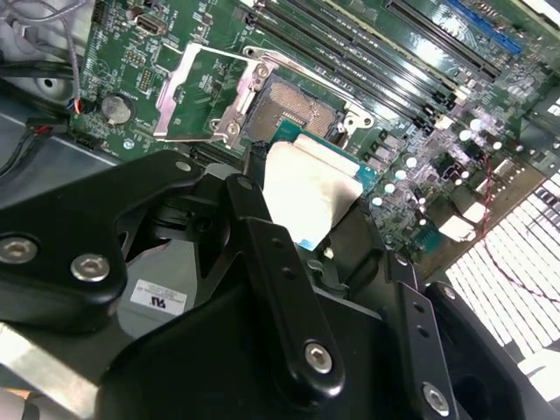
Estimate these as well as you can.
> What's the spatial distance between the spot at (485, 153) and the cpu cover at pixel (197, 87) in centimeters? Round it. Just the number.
21
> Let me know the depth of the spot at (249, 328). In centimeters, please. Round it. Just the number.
7
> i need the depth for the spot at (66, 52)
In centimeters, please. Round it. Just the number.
24
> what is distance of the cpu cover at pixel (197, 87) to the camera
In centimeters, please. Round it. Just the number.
24
